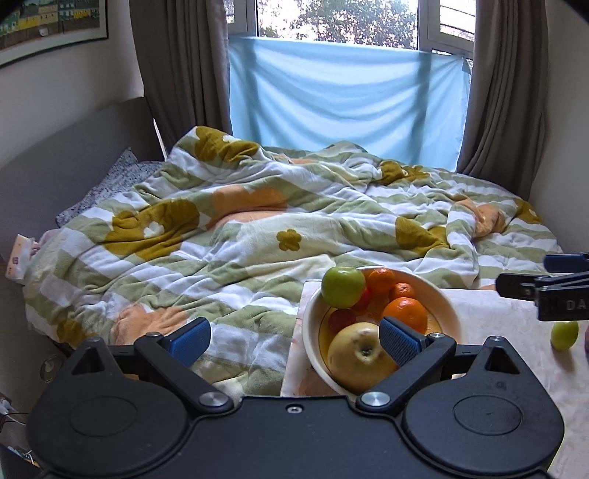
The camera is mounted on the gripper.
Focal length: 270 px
> Distance to the spot at pixel (137, 217) exceeds distance to the spot at pixel (271, 351) by how much?
approx. 25.9 centimetres
> Estimate depth: the spot at pixel (174, 275).
approx. 65.1 centimetres
> how far is it the spot at pixel (271, 351) to the spot at pixel (224, 273)
approx. 24.3 centimetres
> For this image, determine the depth of the spot at pixel (224, 273).
approx. 64.2 centimetres
> Estimate depth: the spot at pixel (313, 373).
approx. 27.3 centimetres
